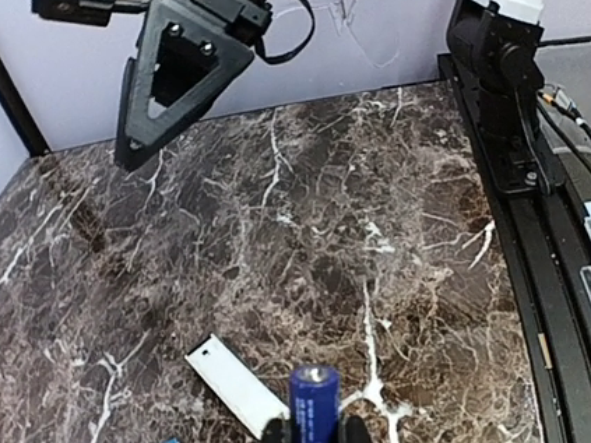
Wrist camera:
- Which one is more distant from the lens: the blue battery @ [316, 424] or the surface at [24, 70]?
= surface at [24, 70]
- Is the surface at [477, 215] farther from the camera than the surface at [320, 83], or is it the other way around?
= surface at [320, 83]
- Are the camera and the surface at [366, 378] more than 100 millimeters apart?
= Yes
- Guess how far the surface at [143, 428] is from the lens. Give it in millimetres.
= 341
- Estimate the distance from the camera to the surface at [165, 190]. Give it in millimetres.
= 564
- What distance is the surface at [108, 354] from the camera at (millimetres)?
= 402
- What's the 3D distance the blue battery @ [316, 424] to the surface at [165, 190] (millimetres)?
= 507
